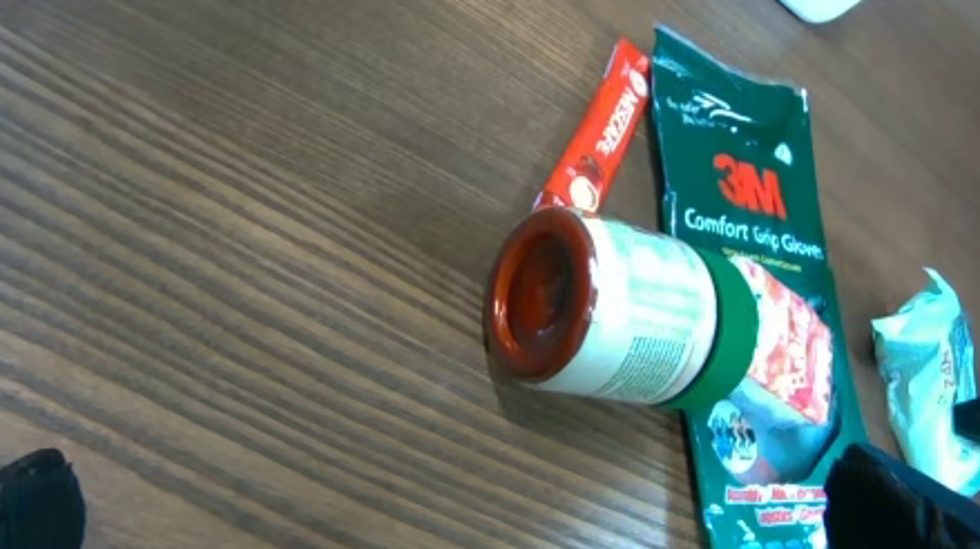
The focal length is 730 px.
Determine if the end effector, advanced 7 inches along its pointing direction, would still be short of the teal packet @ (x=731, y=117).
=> yes
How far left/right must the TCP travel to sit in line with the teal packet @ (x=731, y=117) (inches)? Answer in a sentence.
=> Relative to the jaws, the side-to-side position of the teal packet @ (x=731, y=117) is 5.9 inches right.
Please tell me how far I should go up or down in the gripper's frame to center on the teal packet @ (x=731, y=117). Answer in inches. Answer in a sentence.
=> The up/down offset of the teal packet @ (x=731, y=117) from the tool axis, in the gripper frame, is 1.8 inches down.
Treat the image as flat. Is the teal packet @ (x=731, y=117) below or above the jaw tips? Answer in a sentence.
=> In the image, the teal packet @ (x=731, y=117) is above the jaw tips.
